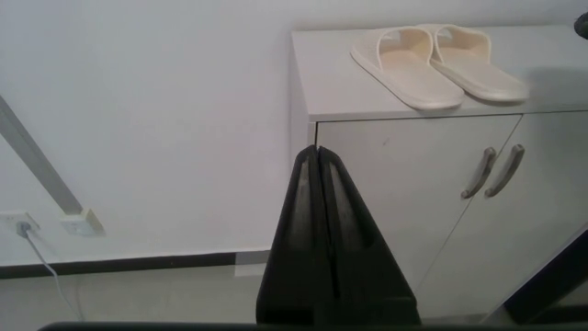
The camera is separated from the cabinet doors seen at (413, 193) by 0.473 m.
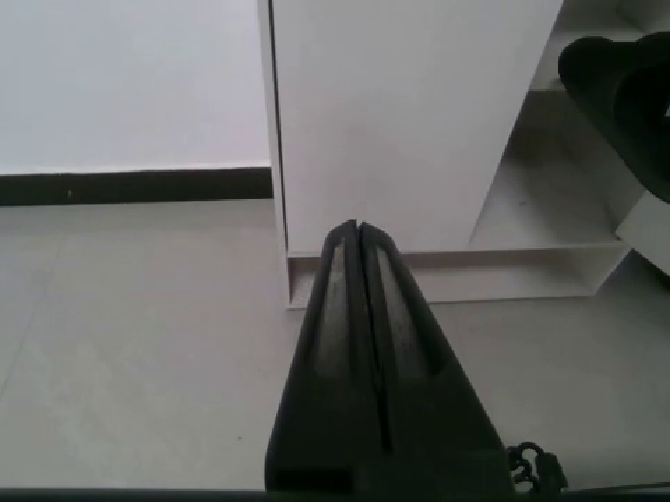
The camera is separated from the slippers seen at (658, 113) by 0.418 m.
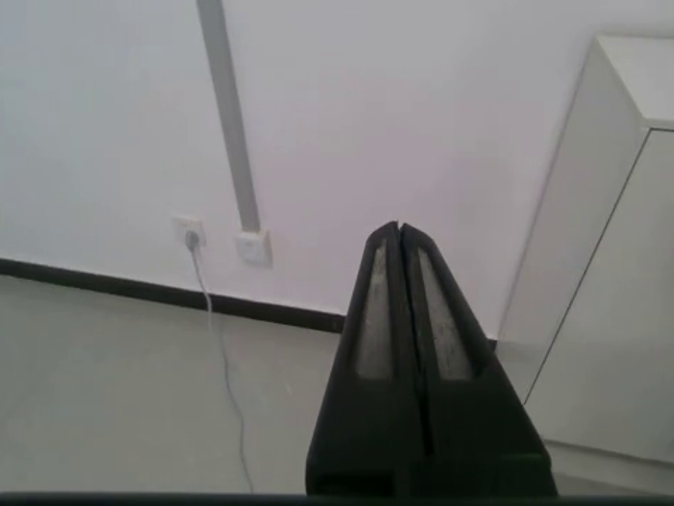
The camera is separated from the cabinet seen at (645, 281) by 0.615 m.
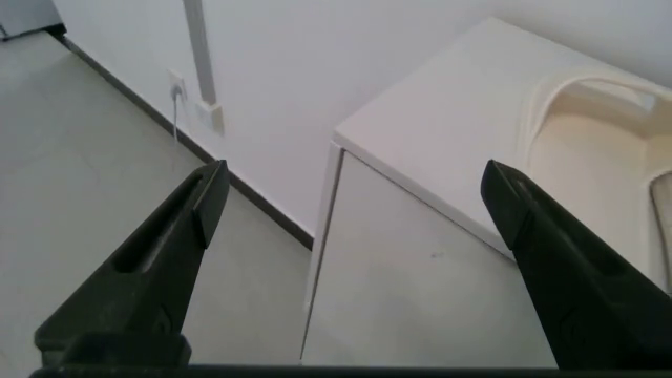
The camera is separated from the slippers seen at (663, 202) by 0.247 m.
